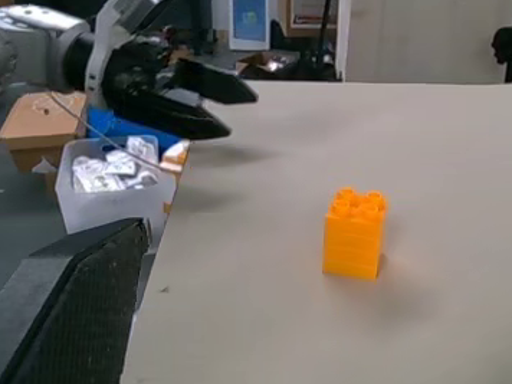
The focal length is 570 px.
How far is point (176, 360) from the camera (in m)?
0.260
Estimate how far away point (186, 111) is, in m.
0.413
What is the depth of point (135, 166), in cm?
144.4
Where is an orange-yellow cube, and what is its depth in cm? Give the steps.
Pixel: (354, 219)
Edges: (348, 276), (358, 193)
Size in the image = √((358 - 348)² + (276 - 193)²) = 84 px
Real size ≈ 4.7 cm
Distance from the camera = focal length · real size / size in the image = 570 · 4.7 / 84 = 31.9 cm
